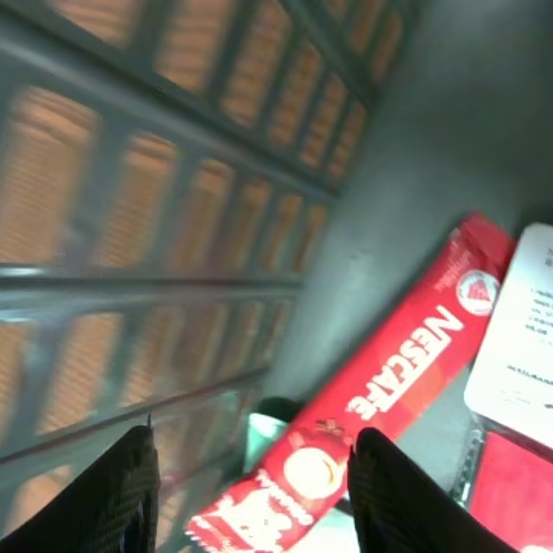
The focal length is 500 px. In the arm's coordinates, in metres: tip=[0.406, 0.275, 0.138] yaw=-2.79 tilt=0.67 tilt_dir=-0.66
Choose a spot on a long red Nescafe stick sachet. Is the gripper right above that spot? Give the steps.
Long red Nescafe stick sachet: pixel (381, 377)
Where the gripper would land: (358, 386)
Offset right in the image ~ 0.009 m
Offset up in the image ~ 0.004 m
Image right, in the arm's axes = (cos(yaw), sin(yaw)) = (cos(-2.79), sin(-2.79)) = (-0.939, -0.344)
Image up, in the arm's axes = (-sin(yaw), cos(yaw)) = (0.344, -0.939)
Move = offset right * image right + offset up * image up = 0.009 * (-0.939, -0.344) + 0.004 * (0.344, -0.939) = (-0.007, -0.007) m
Goal = tip + move = (0.406, 0.275) + (-0.007, -0.007) = (0.399, 0.268) m
Distance to move = sqrt((-0.007)**2 + (-0.007)**2) = 0.010 m
Lined up (within 0.02 m)? 0.010 < 0.02, so yes
